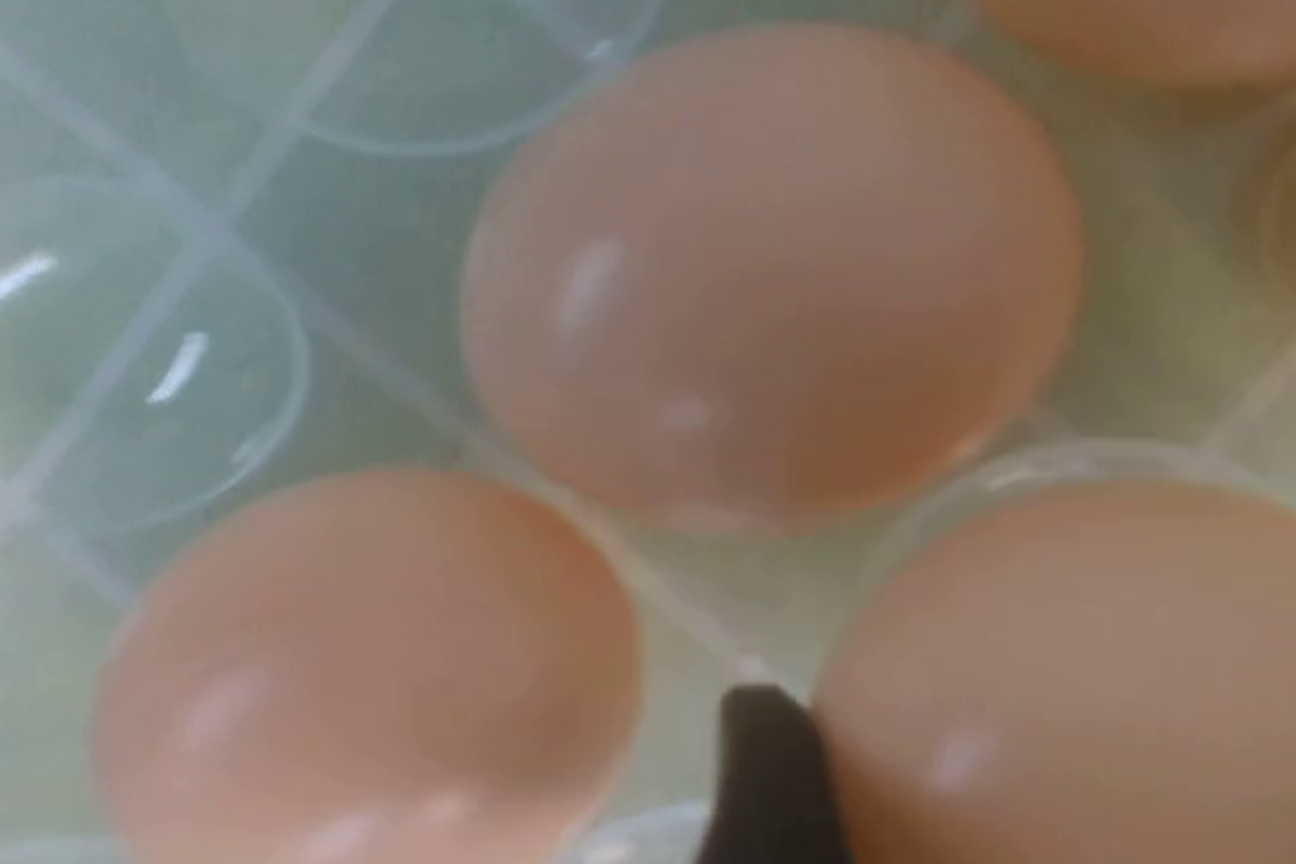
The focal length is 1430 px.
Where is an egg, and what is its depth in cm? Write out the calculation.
Location: (773, 282)
Opposite edges: (465, 276), (1081, 276)
Apparent span = 1081 - 465 = 616 px
True span ~ 5.3 cm
Distance = focal length * true span / apparent span = 1430 * 5.3 / 616 = 12.3 cm
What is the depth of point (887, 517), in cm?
15.2
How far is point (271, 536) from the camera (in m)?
0.13
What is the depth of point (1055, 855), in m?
0.10
